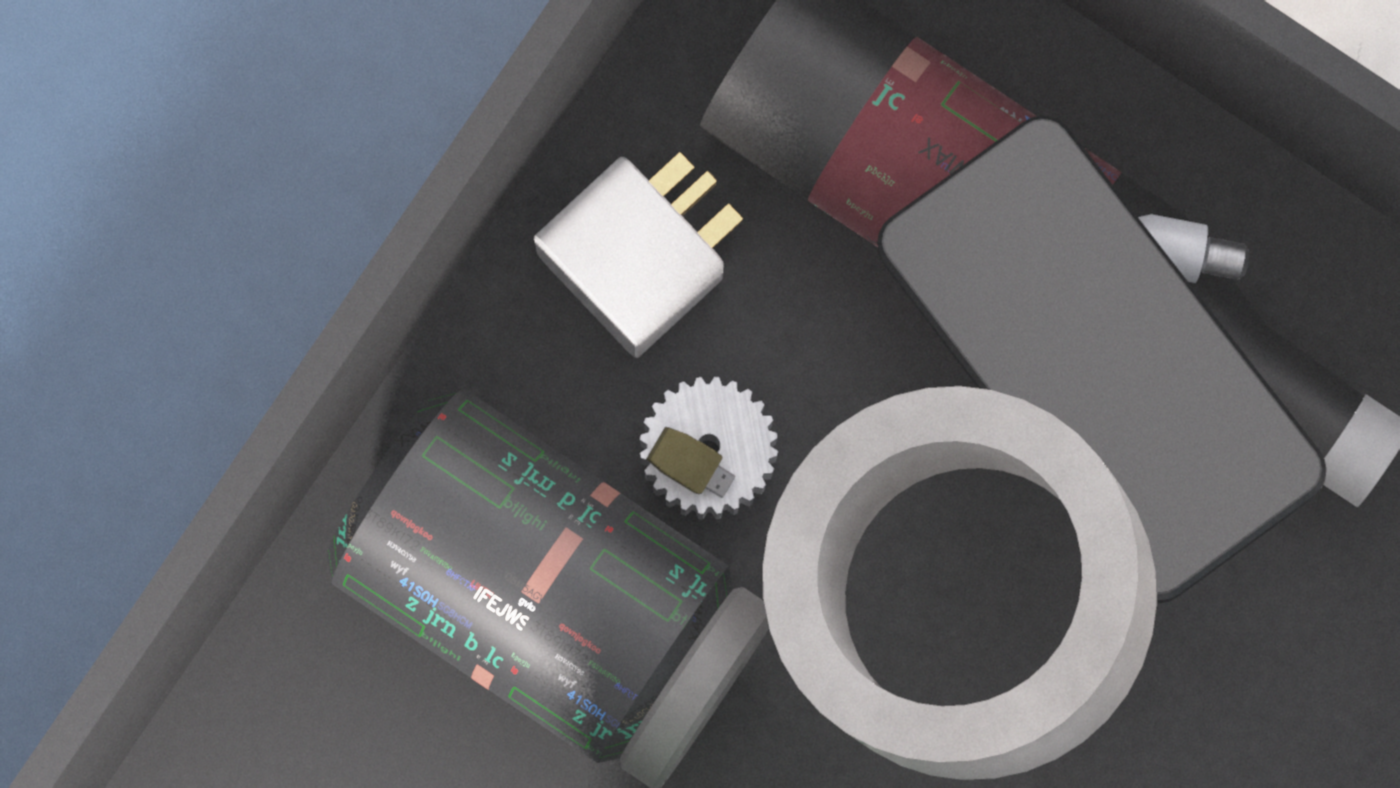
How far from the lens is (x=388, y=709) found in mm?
1649

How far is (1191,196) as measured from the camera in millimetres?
1668

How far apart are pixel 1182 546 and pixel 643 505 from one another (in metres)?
0.185

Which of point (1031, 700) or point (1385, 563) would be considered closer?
point (1031, 700)

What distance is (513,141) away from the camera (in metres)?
1.590

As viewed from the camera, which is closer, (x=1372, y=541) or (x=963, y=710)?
(x=963, y=710)

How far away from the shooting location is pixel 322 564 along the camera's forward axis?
5.425 ft

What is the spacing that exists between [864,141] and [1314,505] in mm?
185

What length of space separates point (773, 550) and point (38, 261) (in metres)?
0.279

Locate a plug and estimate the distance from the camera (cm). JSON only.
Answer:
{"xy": [636, 250], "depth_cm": 162.1}

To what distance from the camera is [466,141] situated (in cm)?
155.0

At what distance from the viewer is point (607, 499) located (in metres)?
1.603

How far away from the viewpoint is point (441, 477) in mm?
1586

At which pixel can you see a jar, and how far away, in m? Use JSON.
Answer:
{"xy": [546, 586], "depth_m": 1.582}

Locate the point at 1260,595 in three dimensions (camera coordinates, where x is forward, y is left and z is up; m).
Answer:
(1.654, -0.173, -0.062)

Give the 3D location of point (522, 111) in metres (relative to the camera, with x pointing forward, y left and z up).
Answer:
(1.566, 0.052, 0.083)

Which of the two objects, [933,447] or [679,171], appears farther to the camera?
[679,171]

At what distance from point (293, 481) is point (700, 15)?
0.658ft

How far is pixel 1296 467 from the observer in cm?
156.4
